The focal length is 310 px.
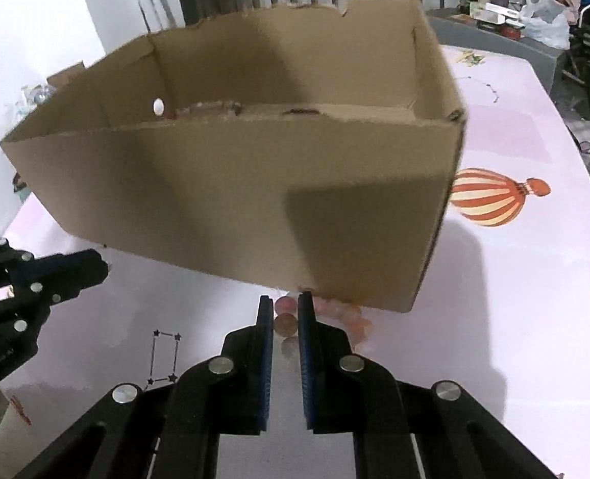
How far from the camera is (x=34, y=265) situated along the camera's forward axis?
131 mm

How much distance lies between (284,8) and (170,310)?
266mm

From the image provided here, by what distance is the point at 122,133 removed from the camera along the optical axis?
10.2cm

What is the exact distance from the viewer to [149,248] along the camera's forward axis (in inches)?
7.42

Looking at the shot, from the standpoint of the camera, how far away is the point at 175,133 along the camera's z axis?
0.095m

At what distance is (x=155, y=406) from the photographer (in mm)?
65

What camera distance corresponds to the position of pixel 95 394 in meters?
0.146

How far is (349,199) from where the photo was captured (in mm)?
101

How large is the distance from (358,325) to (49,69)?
171.8 cm

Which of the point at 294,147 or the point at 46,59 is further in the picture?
the point at 46,59

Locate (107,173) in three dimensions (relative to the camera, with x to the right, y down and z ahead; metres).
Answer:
(-0.090, -0.031, 0.129)

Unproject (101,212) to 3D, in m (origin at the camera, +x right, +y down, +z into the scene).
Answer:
(-0.120, -0.016, 0.169)

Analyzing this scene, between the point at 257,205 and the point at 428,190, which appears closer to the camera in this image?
the point at 428,190

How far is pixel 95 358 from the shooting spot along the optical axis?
16.1 centimetres

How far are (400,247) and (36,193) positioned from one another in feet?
0.873

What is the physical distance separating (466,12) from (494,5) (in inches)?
7.38
